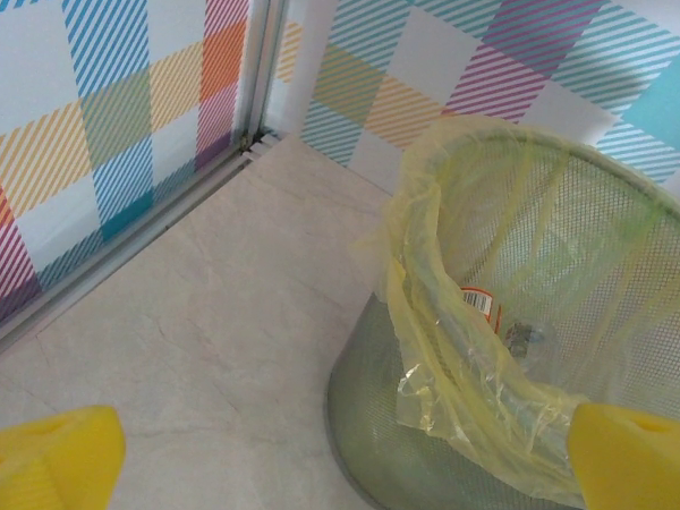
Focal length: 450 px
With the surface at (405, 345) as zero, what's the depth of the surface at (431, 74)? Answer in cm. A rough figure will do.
32 centimeters.

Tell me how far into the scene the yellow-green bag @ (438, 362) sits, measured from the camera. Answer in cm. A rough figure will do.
22 centimeters.

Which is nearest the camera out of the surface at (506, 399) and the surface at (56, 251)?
The surface at (506, 399).

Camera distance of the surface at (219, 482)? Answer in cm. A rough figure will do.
38 centimeters.

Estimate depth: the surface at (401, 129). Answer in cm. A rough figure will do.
61 centimeters.

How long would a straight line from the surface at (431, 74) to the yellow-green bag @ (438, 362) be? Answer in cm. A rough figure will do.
44 centimeters.

